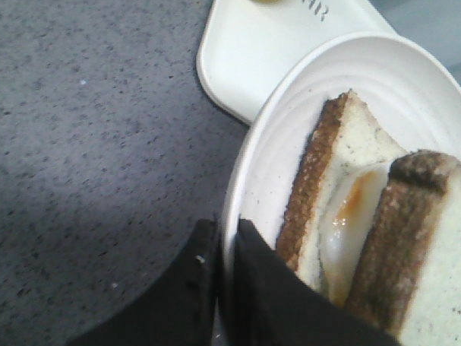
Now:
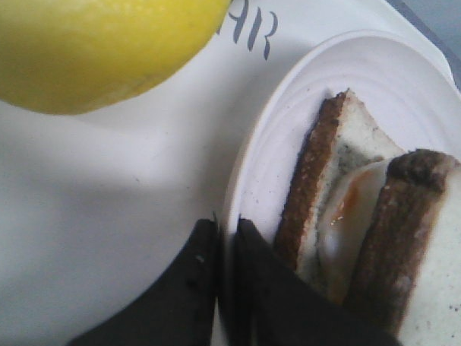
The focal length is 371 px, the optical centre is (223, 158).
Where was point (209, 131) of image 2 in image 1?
[293, 36]
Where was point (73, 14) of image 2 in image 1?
out of view
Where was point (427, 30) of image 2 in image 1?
hidden
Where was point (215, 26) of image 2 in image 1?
out of view
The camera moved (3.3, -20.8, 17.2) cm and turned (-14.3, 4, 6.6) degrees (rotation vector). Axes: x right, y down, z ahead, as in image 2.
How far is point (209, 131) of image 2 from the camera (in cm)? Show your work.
In image 1: (293, 36)
Lens distortion: small
With the camera's turn undone = (293, 36) rotated by (14.3, -4, -6.6) degrees = (252, -83)
Disparity in y = -83 - 131 = -214 px
Pixels from centre = -83 - 158 = -241 px
Depth = (focal length * move down - pixels from centre * move ahead) / disparity = (371 * (-20.8) - (-241) * 17.2) / (-214) = (-7716.8 - (-4145.2)) / (-214) = -3571.6 / (-214) = 16.7 cm
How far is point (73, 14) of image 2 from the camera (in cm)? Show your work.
In image 1: out of view, so can't triangulate
Estimated depth ~ 8.3 cm
